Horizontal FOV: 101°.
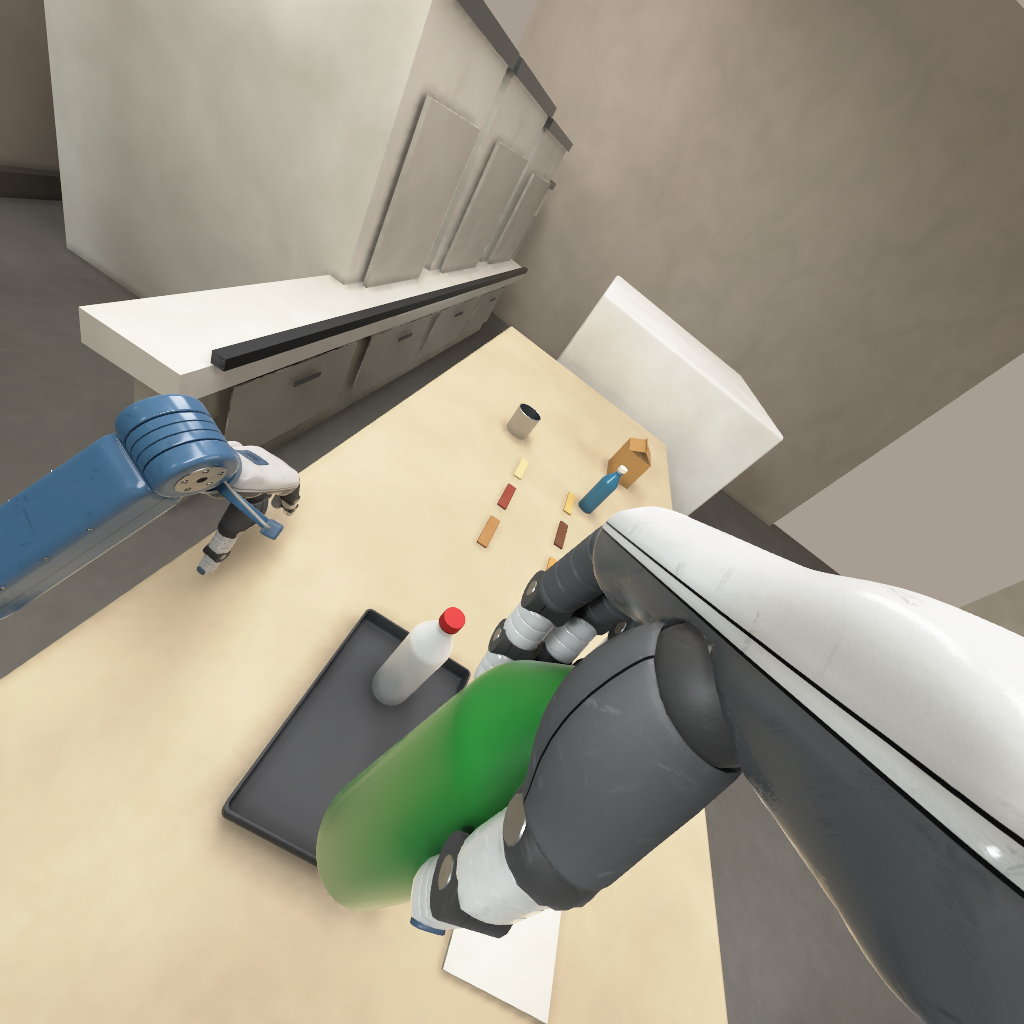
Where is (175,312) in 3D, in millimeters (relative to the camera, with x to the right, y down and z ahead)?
(-942, -558, 1166)

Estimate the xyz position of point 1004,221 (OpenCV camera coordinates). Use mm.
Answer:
(4229, -2494, 3578)

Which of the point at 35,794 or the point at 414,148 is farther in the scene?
the point at 414,148

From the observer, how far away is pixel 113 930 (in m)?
0.406

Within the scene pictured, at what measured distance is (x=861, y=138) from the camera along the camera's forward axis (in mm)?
3531

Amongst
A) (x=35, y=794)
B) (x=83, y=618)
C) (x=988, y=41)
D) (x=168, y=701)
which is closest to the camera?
(x=35, y=794)

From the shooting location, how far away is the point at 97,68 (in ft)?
5.284

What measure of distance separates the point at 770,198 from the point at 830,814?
17.614ft

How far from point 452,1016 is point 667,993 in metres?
0.359

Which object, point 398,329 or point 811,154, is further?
point 811,154

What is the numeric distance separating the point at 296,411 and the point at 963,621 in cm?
205.6

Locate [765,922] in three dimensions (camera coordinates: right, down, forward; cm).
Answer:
(107.5, 174.2, 176.8)

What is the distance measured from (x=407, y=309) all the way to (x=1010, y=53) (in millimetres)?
5021

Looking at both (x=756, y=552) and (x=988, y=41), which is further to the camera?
(x=988, y=41)

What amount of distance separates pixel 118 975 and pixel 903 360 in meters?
6.182

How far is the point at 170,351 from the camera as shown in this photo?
3.506 ft

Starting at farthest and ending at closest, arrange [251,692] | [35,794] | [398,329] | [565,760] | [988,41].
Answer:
[988,41]
[398,329]
[251,692]
[35,794]
[565,760]

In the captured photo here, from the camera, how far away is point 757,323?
14.496 feet

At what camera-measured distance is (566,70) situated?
3762mm

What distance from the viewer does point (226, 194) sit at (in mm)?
1740

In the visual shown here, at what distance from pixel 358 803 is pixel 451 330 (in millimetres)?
3394

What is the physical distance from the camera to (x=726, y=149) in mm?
3773

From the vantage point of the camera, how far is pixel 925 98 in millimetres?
3330
